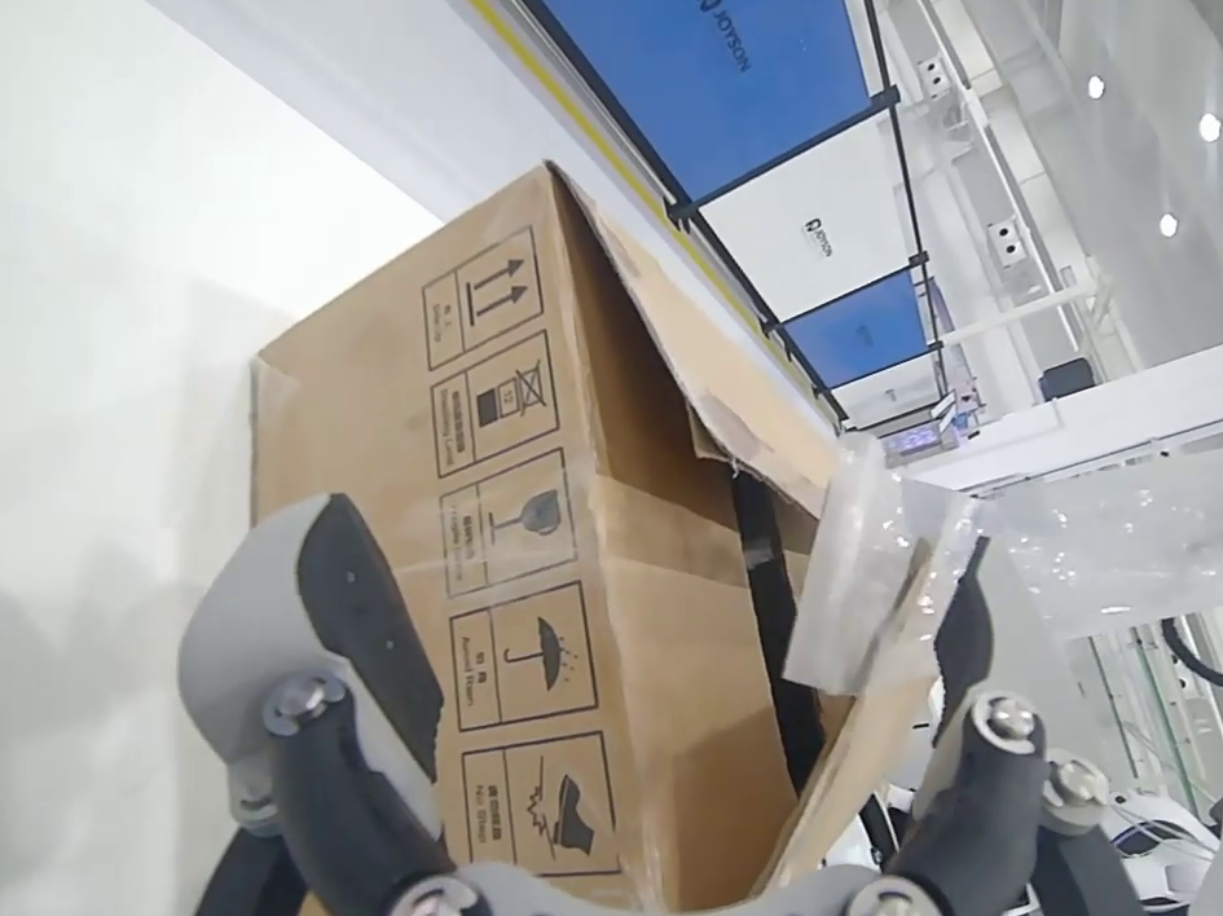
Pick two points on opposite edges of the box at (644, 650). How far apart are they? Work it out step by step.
Physical size ≈ 23.2 cm
Opposite edges: (411, 250), (770, 867)
Size in the image = sqrt((770 - 411)^2 + (867 - 250)^2) = 714 px
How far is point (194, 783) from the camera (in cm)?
20.0
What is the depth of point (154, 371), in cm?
22.5
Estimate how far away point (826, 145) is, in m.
2.978
